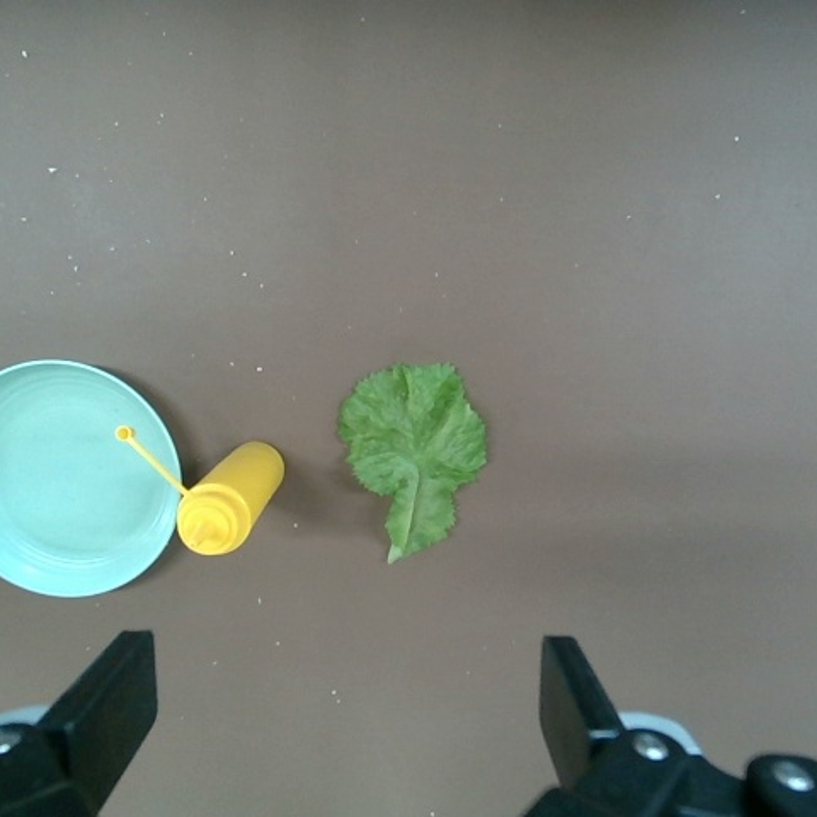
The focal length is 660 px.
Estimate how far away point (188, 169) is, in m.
0.521
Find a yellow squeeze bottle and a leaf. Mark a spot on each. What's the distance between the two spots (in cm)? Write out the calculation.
Yellow squeeze bottle: at (220, 509), depth ≈ 40.6 cm
Leaf: at (414, 434), depth ≈ 54.0 cm
Gap across the image ≈ 13.0 cm
Depth gap = 54.0 - 40.6 = 13.4 cm
Distance = sqrt(gap across the image^2 + depth gap^2) = sqrt(13.0^2 + 13.4^2) = 18.7 cm
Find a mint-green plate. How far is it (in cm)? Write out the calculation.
Position in the image: (50, 501)
Opposite edges: (59, 361), (59, 594)
Size in the image = 594 - 361 = 233 px
True size ≈ 19.6 cm
Depth = focal length * true size / size in the image = 660 * 19.6 / 233 = 55.5 cm
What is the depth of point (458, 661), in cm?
58.2
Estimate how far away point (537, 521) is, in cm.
56.4
